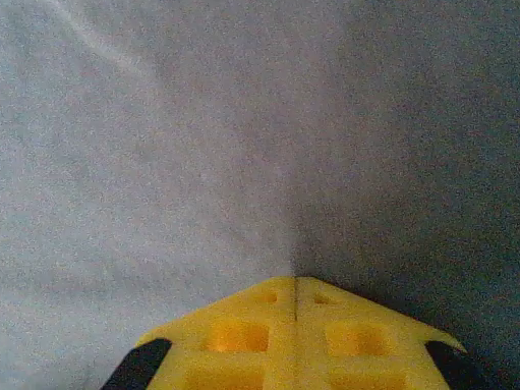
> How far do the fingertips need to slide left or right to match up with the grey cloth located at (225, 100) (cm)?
1.5 centimetres to the left
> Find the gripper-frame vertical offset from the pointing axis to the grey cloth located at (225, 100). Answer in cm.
4.6 centimetres up
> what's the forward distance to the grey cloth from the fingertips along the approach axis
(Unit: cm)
0.6 centimetres
